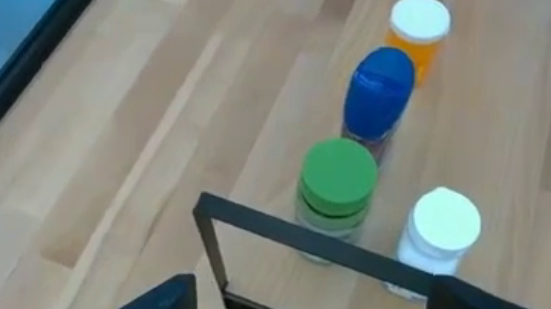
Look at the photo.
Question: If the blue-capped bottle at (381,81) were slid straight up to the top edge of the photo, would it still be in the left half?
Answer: no

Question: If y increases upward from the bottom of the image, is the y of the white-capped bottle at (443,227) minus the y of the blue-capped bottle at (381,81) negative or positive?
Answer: negative

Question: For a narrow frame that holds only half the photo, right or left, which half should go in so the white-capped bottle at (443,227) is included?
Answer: right

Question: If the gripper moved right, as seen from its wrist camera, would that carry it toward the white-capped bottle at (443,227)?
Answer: yes

